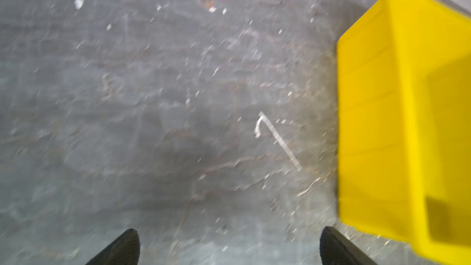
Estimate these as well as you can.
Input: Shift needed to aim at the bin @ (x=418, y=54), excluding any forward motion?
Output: Needs 0.262 m to the right and 0.070 m up to point at the bin.
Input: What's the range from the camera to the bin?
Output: Somewhere near 0.255 m.
